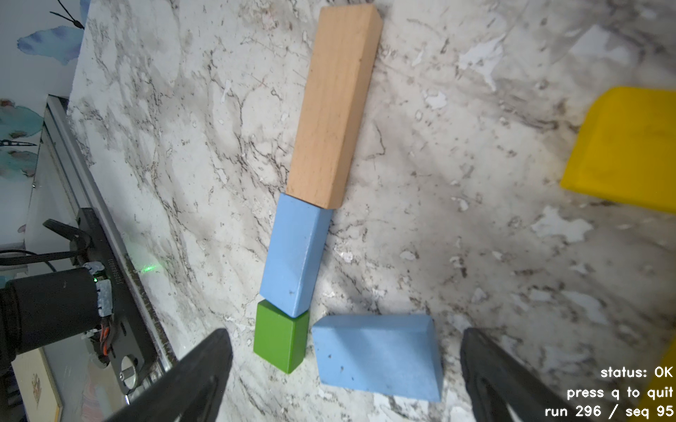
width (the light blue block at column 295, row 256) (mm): 32
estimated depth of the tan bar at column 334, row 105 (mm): 116
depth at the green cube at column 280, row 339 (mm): 137
